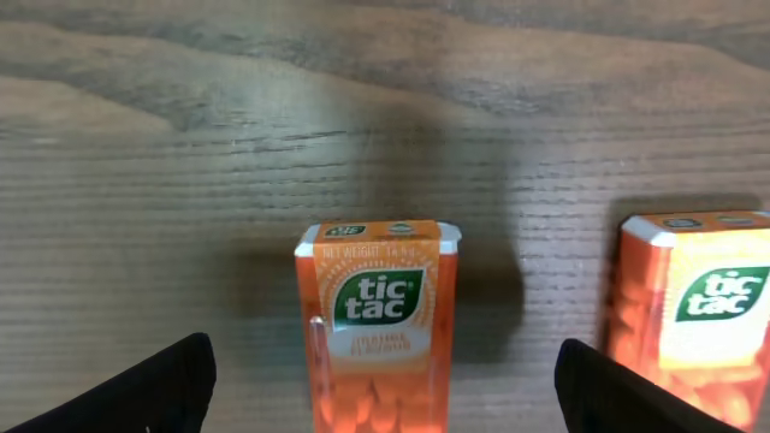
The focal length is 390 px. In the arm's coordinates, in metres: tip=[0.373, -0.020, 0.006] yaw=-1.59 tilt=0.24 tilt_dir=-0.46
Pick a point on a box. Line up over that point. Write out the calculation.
Box: at (375, 319)
Going straight down, the gripper lands at: (377, 360)
Error right in the picture ≈ 0.000 m
Error up in the picture ≈ 0.012 m
Picture right, in the arm's axes = (cos(yaw), sin(yaw)) = (cos(-1.59), sin(-1.59)) = (-0.019, -1.000)
Picture up, in the arm's axes = (-sin(yaw), cos(yaw)) = (1.000, -0.019)
Move = error right · picture right + error up · picture up = 0.000 · (-0.019, -1.000) + 0.012 · (1.000, -0.019) = (0.012, 0.000) m
Target = tip + move = (0.373, -0.020) + (0.012, 0.000) = (0.385, -0.020) m
Distance to move = √(0.012² + 0.000²) = 0.012 m
Lined up before moving (within 0.02 m)? 0.012 < 0.02, so yes
